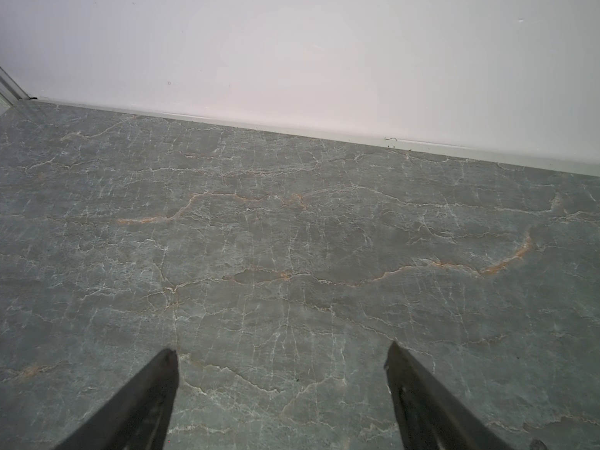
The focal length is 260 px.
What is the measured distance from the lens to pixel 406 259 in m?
0.288

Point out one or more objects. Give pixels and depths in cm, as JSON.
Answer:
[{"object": "wall", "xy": [308, 52], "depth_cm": 32.0}]

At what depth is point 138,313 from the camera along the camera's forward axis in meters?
0.269

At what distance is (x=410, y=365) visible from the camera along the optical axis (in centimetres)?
8.5

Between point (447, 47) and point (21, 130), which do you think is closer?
point (447, 47)

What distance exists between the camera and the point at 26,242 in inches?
12.56

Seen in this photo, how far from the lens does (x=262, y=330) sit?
258mm

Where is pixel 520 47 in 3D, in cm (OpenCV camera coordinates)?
(22.4, -17.0, 27.4)

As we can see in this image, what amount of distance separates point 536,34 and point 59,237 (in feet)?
1.912

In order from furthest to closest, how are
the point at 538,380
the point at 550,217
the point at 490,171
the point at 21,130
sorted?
the point at 21,130 → the point at 490,171 → the point at 550,217 → the point at 538,380

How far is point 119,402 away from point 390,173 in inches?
13.51

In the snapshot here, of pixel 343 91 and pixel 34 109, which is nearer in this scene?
pixel 343 91

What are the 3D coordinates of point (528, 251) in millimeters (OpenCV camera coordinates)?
(237, 25, 288)

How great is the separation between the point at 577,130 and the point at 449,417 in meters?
0.409

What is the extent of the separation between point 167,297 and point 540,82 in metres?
0.459

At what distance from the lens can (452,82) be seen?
310 millimetres

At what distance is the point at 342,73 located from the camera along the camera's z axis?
330 millimetres

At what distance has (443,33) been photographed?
27.8 centimetres
